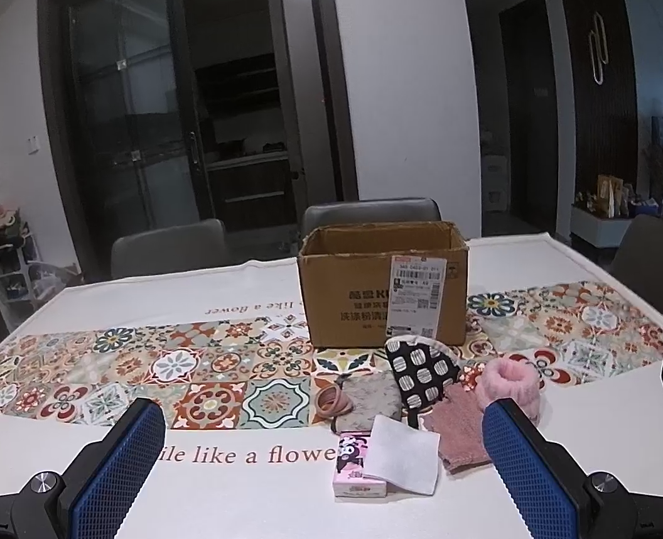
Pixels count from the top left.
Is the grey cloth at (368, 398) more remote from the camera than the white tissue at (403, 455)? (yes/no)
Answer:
yes
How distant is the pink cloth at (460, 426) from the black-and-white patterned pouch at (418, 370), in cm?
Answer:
They're about 8.6 centimetres apart.
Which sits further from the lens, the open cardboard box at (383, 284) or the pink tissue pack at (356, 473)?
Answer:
the open cardboard box
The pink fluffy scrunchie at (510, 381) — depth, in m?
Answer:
Close to 0.368 metres.
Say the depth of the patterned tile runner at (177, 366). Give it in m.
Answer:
I'd estimate 0.561 metres.
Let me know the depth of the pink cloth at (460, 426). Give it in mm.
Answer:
Looks like 368 millimetres.
